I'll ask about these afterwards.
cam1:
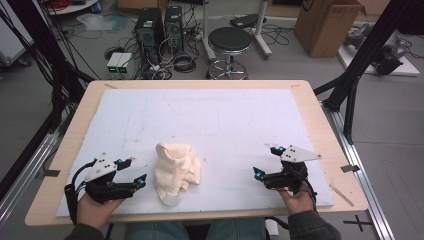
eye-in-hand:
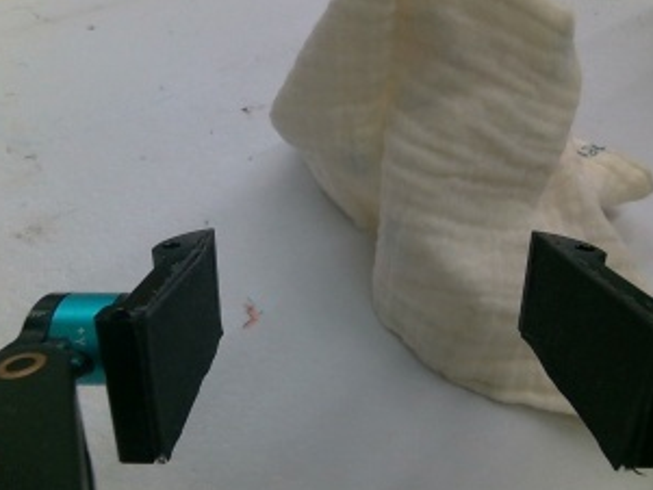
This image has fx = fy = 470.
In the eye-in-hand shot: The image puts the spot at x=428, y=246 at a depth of 15 centimeters.
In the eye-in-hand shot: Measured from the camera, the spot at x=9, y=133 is 25 centimeters away.
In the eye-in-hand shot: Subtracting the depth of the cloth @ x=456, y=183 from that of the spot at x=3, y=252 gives 5 centimeters.
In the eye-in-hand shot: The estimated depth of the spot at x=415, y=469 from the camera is 15 centimeters.
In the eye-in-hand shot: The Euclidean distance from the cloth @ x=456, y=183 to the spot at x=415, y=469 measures 9 centimeters.
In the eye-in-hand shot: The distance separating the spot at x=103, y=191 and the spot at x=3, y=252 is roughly 5 centimeters.
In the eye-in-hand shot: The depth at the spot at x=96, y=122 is 26 centimeters.
